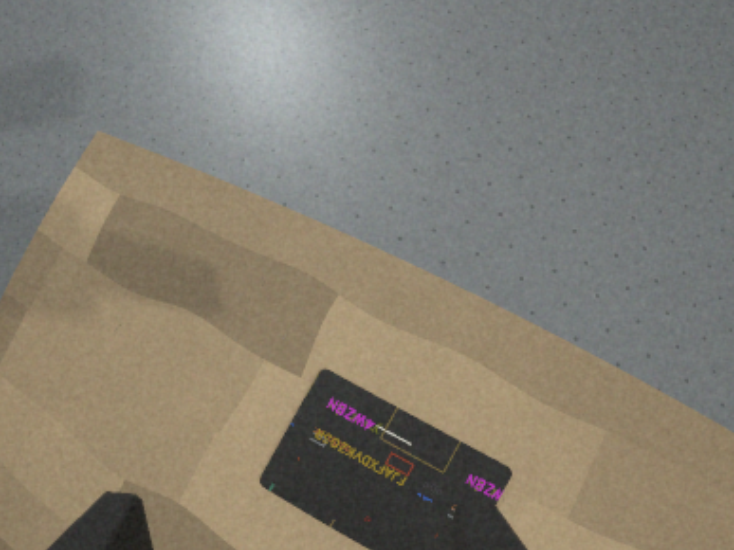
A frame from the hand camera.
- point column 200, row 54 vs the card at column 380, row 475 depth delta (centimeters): 7.5
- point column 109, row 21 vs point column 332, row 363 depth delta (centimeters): 7.9
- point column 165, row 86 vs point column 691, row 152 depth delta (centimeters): 4.0
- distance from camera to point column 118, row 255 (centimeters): 24.1
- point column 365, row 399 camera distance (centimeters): 20.9
